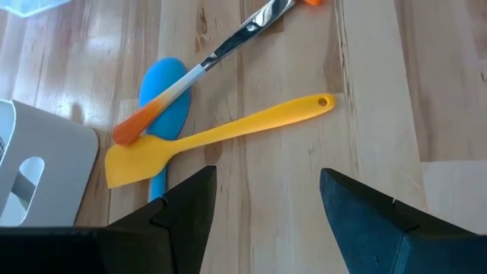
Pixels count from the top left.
How far forward must the end effector still travel before its fingertips draw even with the yellow spatula @ column 227, row 130, in cm? Number only. Answer: 9.7
Say whether the yellow spatula @ column 227, row 130 is left of the gripper. (yes/no) Answer: Yes
